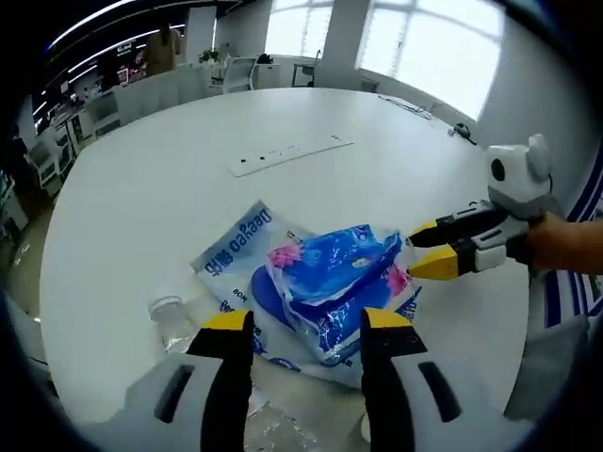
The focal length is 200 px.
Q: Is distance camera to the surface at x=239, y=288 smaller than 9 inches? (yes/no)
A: Yes
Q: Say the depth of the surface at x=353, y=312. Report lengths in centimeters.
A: Approx. 15.2 centimeters
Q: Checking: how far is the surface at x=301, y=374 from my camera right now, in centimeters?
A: Approx. 13.1 centimeters
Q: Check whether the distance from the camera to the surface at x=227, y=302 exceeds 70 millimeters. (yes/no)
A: Yes
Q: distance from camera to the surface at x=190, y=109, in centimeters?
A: Approx. 50.4 centimeters
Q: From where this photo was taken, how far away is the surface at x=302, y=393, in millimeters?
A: Approx. 119 millimeters
